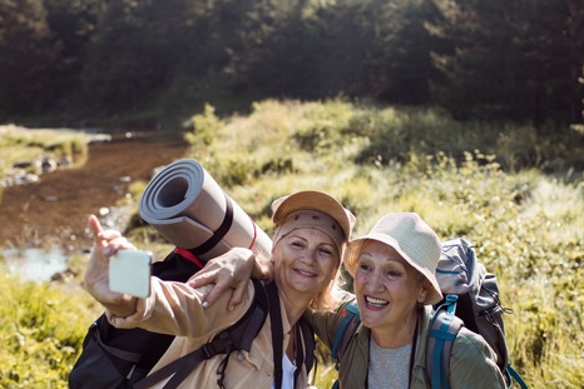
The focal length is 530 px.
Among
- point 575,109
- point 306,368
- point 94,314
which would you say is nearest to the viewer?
point 306,368

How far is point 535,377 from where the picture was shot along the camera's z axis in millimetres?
3625

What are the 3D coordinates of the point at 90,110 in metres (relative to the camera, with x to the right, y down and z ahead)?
(-17.83, -7.43, 47.33)

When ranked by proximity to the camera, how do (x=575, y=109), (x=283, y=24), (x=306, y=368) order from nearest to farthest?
1. (x=306, y=368)
2. (x=575, y=109)
3. (x=283, y=24)

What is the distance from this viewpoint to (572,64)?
1737cm

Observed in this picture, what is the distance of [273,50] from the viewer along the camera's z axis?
125 feet

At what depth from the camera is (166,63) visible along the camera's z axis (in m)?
48.8

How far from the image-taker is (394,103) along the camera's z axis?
26996 millimetres

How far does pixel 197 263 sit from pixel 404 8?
91.8 feet

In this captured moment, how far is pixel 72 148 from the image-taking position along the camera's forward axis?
25.1 meters

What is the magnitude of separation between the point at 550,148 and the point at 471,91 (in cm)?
733

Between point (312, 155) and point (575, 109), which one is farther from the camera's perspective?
point (575, 109)

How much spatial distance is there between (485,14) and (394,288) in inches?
774

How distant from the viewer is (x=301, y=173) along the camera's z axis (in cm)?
1234

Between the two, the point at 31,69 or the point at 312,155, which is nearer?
the point at 312,155

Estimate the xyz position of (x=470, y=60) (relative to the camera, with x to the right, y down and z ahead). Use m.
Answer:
(6.57, -4.93, 19.65)

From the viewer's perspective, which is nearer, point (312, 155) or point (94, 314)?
point (94, 314)

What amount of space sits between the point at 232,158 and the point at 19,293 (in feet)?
27.1

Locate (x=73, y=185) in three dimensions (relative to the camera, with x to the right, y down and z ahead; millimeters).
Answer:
(-7416, -293, 18045)

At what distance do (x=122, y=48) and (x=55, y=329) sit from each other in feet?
155

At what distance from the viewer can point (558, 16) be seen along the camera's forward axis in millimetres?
16979

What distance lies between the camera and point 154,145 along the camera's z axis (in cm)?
2749

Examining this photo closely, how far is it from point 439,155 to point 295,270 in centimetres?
1010
